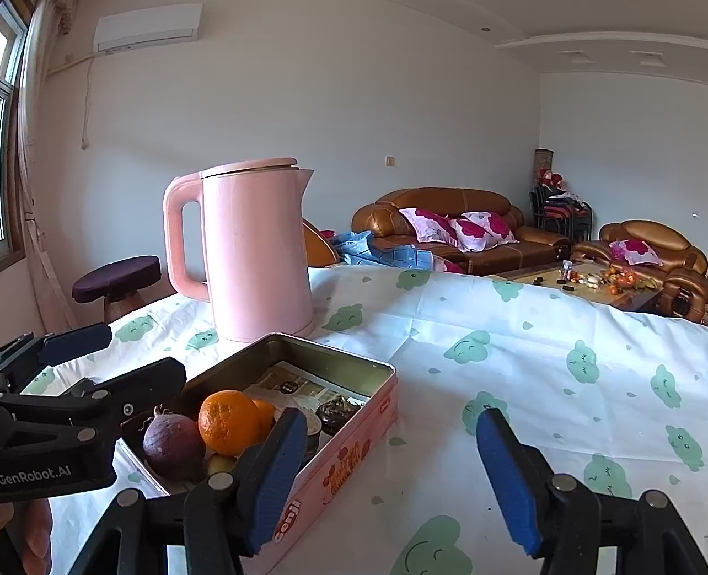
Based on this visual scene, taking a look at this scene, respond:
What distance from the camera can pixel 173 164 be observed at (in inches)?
80.31

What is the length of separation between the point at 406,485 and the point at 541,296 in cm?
31.4

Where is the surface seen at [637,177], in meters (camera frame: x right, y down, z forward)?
(3.278, -1.459, 2.815)

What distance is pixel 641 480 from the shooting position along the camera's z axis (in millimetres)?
162

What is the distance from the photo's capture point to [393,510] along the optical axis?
7.40 inches

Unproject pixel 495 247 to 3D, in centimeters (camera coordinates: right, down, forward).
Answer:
(120.5, -36.9, 272.7)

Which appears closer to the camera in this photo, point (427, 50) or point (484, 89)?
point (427, 50)

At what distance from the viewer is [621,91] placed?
2.679 m

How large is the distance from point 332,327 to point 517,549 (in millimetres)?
359

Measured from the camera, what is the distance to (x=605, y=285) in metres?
1.615

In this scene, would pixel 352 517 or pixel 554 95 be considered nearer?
pixel 352 517

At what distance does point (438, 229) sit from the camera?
8.164 feet

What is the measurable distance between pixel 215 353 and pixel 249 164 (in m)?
0.234

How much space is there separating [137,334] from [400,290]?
393 mm

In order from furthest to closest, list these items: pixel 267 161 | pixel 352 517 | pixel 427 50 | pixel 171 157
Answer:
pixel 427 50 → pixel 171 157 → pixel 267 161 → pixel 352 517

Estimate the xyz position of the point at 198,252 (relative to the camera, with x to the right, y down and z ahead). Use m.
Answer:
(-1.066, -0.262, 2.149)

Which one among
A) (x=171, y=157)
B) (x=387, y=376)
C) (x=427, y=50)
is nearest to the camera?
(x=387, y=376)

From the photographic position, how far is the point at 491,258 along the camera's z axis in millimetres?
2474

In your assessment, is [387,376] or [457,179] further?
[457,179]

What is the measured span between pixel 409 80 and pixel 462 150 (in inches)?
38.51

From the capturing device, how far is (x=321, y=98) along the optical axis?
2451 mm

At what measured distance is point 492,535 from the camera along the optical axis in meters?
0.158

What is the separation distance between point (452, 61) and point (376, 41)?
38.11 inches
